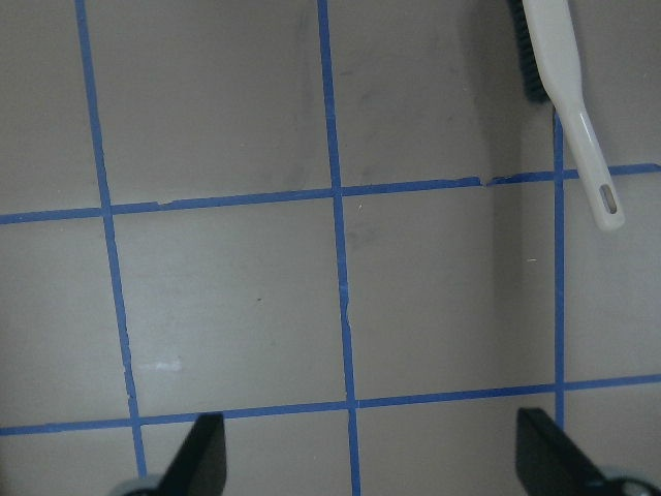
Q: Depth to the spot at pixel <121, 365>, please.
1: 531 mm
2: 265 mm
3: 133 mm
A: 1
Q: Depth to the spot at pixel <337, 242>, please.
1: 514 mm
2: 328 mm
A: 1
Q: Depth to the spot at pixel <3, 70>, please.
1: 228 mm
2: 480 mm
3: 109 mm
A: 2
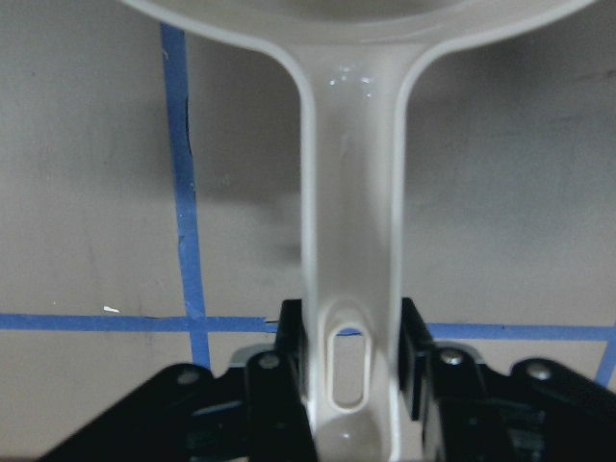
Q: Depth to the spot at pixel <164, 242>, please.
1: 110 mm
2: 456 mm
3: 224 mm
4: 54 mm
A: 3
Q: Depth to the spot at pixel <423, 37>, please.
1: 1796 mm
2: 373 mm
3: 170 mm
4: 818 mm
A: 3
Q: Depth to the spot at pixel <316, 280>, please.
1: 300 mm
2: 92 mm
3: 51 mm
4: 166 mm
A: 4
